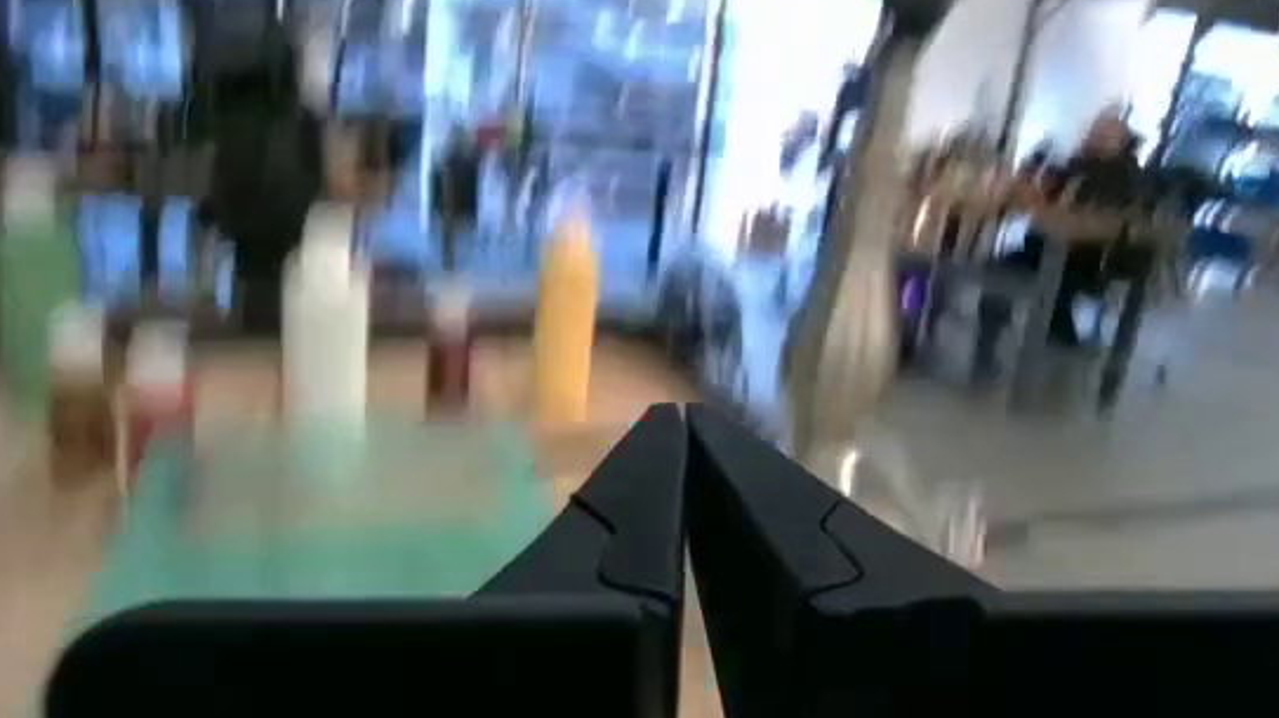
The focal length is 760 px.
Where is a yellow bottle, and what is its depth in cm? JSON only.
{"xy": [568, 271], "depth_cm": 60.7}
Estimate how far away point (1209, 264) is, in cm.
384.8
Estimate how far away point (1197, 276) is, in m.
3.916
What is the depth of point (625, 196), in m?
3.942
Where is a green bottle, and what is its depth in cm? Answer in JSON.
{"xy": [34, 248], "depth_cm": 49.8}
